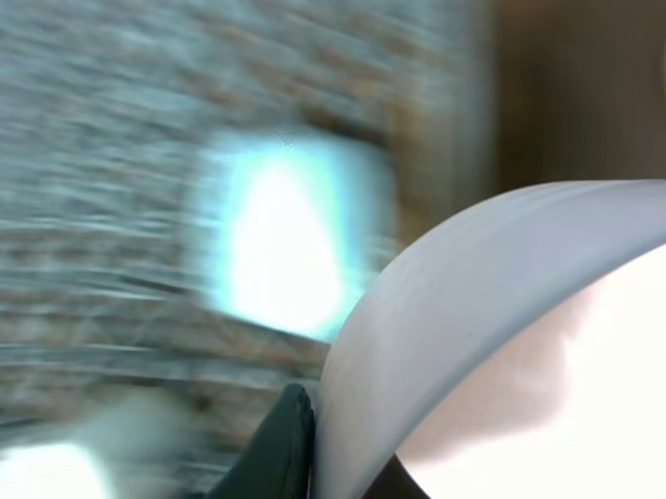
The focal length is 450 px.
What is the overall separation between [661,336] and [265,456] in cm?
10.9

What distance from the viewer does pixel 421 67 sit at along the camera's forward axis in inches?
13.13

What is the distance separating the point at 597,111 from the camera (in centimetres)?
30.2

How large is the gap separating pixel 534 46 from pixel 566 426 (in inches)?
11.19

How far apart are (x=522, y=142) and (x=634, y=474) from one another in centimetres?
23.0

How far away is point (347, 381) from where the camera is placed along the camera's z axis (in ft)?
0.289

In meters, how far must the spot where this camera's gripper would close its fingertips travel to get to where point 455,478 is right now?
0.052

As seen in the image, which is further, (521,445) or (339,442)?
(521,445)

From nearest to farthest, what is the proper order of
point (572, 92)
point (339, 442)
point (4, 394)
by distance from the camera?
point (339, 442) → point (572, 92) → point (4, 394)

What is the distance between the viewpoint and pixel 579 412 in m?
0.125

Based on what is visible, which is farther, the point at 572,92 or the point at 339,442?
the point at 572,92

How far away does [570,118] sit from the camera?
306 millimetres

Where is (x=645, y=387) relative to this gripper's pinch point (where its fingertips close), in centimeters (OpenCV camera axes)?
(9.0, 0.3, 2.9)

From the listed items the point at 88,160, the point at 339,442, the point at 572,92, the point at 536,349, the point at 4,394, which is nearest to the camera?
the point at 339,442

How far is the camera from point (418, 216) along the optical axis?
312 mm

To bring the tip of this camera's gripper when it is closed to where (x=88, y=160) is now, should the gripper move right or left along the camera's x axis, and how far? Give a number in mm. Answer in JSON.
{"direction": "left", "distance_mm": 215}

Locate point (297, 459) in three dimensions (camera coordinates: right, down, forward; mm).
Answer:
(-5, 32, 68)

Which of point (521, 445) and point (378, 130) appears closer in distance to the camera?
point (521, 445)

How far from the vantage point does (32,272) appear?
0.374 metres

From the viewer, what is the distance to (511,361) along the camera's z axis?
0.117 metres

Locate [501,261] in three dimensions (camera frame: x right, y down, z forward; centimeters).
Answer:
(2.9, 0.2, 8.0)

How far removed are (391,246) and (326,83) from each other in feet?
0.457

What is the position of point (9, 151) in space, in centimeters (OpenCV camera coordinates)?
(-30.1, -9.1, 40.1)

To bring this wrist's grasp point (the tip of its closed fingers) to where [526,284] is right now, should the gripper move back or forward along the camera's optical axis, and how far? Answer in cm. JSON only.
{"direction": "back", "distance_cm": 2.4}

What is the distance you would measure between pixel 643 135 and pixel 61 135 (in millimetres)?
459

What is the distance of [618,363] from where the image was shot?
0.398 ft

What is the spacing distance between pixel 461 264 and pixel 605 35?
309mm
